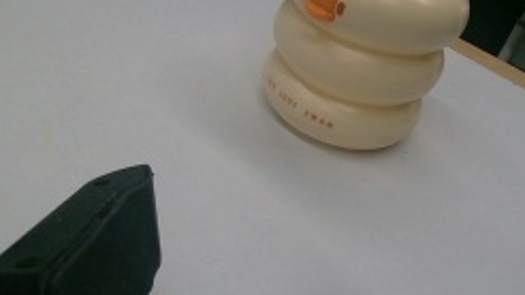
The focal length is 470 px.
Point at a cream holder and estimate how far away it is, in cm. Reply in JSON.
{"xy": [366, 30], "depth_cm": 22.5}
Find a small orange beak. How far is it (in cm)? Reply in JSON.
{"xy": [325, 7], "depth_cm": 22.3}
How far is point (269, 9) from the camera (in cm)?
40.9
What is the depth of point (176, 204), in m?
0.212
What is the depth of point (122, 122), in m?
0.244
